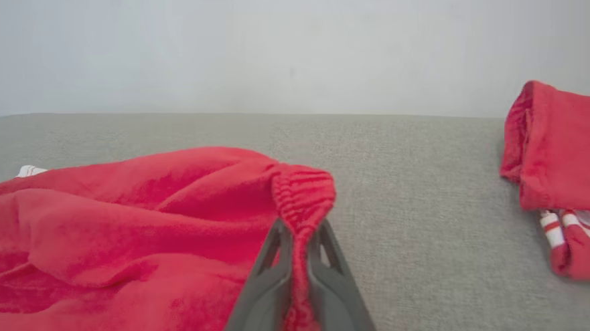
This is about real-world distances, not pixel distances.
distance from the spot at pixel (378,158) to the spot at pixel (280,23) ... 31 cm
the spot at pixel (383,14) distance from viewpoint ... 46 cm
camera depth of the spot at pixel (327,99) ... 55 cm
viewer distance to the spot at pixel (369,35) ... 48 cm
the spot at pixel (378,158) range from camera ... 29 cm
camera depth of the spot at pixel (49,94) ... 70 cm
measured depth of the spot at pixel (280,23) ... 51 cm
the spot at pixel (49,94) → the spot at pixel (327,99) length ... 57 cm
